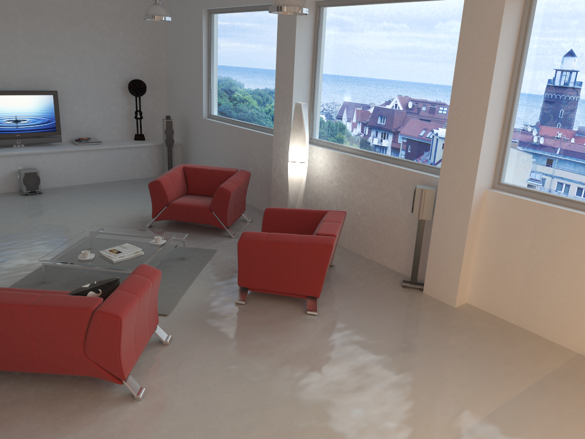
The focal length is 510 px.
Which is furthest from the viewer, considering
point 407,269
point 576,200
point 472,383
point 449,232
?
point 407,269

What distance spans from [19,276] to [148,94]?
5.45 meters

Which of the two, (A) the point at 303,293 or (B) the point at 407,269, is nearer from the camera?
(A) the point at 303,293

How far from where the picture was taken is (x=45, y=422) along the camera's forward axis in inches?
128

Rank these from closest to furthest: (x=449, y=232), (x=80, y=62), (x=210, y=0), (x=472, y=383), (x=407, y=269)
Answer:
(x=472, y=383) < (x=449, y=232) < (x=407, y=269) < (x=210, y=0) < (x=80, y=62)

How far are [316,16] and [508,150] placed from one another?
3.12m

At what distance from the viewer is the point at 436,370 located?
4032 mm

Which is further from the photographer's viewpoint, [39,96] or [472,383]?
[39,96]

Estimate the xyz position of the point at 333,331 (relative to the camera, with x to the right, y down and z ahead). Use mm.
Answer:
(370, 1002, 4521)

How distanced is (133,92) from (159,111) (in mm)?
705

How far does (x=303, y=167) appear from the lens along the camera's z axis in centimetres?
640

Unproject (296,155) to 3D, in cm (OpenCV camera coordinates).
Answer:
(5, -80, 637)

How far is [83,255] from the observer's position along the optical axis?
198 inches

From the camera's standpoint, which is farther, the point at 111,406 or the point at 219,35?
the point at 219,35

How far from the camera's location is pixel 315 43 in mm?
6563

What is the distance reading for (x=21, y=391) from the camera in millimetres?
3530

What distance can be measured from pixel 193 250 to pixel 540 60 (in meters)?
4.18

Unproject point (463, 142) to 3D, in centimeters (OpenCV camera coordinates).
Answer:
(160, -72, 473)

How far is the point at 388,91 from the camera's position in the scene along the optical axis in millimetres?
5764

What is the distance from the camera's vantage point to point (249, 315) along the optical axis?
473 cm

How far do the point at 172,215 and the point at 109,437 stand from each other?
152 inches

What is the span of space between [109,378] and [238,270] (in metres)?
1.75

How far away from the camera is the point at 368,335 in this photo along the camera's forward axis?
4.48 m
